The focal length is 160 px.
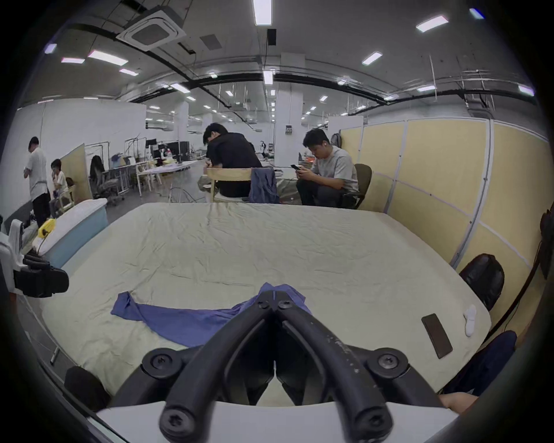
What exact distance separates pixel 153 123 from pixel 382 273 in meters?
9.272

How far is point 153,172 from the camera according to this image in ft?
4.186

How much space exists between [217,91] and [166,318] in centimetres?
869.5

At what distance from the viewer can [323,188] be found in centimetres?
134.3

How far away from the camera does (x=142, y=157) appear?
367.8 cm

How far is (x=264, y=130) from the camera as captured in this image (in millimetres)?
6803

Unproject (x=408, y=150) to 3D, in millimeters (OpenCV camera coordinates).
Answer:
(1279, -692, 1157)

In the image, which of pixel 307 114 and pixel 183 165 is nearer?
pixel 183 165

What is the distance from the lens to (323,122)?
687.8 centimetres

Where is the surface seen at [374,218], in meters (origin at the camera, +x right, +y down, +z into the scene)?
(0.681, -0.025, 1.020)

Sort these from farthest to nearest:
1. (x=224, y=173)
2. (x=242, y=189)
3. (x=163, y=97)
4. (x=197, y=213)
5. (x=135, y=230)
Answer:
(x=163, y=97)
(x=242, y=189)
(x=224, y=173)
(x=197, y=213)
(x=135, y=230)

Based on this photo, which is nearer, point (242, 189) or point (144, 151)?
point (242, 189)

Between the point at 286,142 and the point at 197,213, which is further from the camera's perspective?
the point at 286,142

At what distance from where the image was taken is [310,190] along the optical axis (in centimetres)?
165.1

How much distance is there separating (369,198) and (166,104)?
8842 millimetres

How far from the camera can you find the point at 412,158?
112.0 cm

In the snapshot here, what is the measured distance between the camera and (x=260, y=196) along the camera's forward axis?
3.930 ft

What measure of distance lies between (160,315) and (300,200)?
6.528 feet

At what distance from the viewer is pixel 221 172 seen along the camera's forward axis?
1.123 m

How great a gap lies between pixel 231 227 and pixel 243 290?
1.340 feet

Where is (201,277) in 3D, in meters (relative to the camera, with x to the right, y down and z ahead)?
(-0.247, 0.180, 0.482)

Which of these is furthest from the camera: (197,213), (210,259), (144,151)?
(144,151)

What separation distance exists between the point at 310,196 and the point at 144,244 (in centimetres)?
153.2
